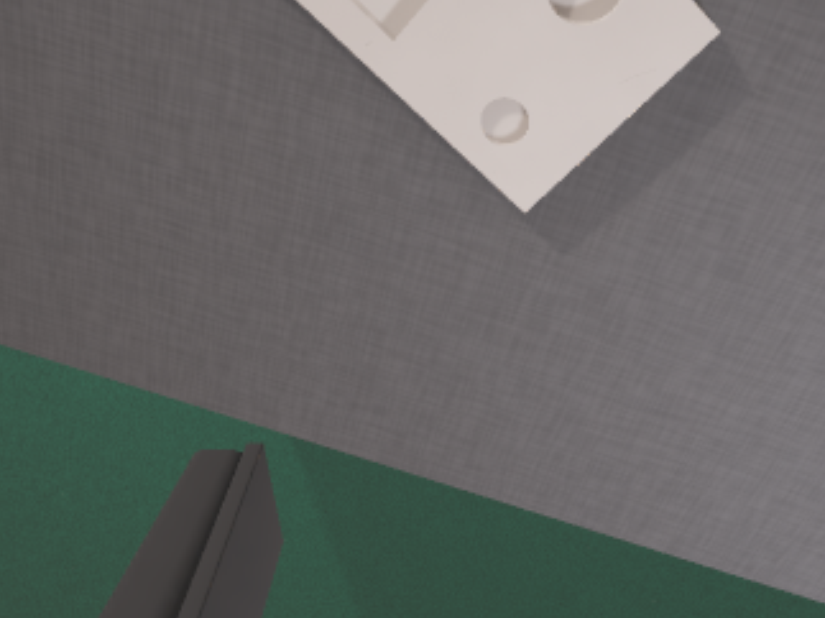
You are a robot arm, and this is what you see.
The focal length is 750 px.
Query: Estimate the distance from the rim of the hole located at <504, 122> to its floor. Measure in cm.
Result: 0.5 cm.
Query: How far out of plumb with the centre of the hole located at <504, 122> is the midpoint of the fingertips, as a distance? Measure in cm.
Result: 5.5 cm.
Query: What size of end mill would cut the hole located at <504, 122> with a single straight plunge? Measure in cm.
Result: 2.4 cm.
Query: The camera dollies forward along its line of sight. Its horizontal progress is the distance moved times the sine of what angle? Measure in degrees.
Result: 33°.
